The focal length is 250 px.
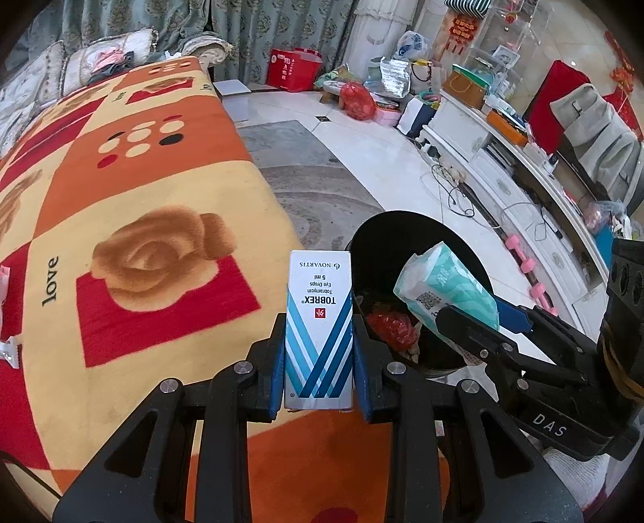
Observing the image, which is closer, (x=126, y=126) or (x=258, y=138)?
(x=126, y=126)

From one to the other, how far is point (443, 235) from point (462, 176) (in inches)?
53.94

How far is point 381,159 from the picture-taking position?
1.289m

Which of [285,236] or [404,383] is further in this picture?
[285,236]

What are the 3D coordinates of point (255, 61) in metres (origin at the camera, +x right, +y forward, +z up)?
(-0.512, 1.467, 1.624)

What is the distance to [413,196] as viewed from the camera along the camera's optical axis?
115.7 cm

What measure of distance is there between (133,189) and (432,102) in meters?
1.853

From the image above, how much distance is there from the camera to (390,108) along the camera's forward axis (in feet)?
5.097

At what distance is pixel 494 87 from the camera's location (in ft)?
3.248

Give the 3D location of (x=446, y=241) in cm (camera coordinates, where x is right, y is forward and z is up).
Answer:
(17.6, 30.8, 2.9)

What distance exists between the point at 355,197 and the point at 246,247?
89.7 centimetres

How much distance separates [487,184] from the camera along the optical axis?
121.2 cm

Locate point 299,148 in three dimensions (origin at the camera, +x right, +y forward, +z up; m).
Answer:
(-0.097, 1.165, 0.582)

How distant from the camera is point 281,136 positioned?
120.5cm

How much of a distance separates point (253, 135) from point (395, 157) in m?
0.822

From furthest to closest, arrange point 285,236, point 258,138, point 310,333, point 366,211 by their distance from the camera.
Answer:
point 258,138
point 366,211
point 285,236
point 310,333

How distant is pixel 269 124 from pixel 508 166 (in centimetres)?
144.3

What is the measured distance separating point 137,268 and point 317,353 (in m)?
0.176

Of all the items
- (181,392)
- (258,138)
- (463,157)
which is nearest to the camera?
(181,392)

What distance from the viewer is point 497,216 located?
1.208 m

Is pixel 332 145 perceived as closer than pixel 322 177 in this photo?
No

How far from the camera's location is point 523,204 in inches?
40.79

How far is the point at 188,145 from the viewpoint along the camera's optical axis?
26.9 centimetres
